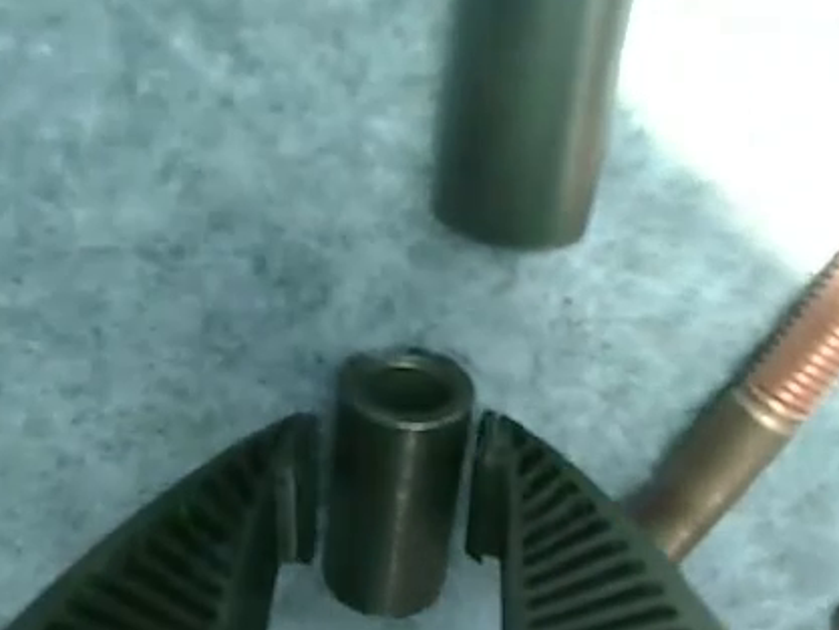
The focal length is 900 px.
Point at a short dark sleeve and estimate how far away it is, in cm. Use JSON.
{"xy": [401, 502], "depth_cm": 11.3}
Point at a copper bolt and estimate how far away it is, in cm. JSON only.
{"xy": [785, 399], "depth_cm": 11.5}
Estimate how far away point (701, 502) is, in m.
0.122
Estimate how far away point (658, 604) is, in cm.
8.9
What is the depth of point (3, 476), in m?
0.134
